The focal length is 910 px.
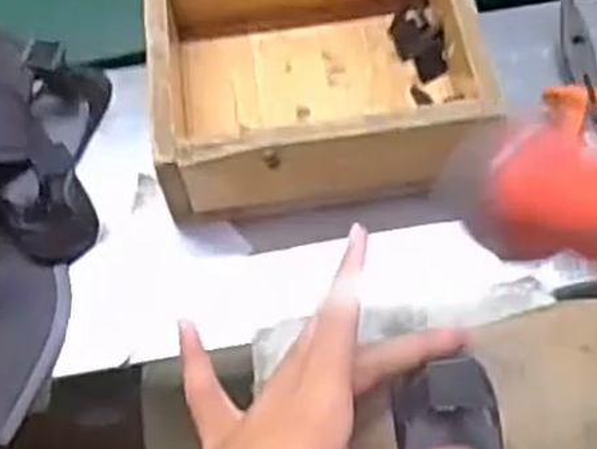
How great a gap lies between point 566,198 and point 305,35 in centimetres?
18.7

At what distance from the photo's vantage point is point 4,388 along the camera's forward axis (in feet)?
1.520

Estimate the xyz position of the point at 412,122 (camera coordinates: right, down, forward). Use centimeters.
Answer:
(6.0, -5.4, 47.8)

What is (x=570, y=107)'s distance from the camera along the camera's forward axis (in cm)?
50.5

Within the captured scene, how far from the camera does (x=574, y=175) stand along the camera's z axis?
0.507 metres

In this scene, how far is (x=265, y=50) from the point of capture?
0.553 metres

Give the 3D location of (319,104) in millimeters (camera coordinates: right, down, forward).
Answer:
(13, -69, 525)

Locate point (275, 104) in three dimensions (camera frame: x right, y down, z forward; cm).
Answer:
(-1.3, -6.9, 52.6)

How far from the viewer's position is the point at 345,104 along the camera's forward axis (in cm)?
52.5

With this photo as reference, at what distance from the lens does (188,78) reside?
539 mm

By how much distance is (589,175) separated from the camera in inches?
19.86

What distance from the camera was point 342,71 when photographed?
0.541 meters

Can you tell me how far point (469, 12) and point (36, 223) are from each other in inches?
10.15

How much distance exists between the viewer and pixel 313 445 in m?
0.355
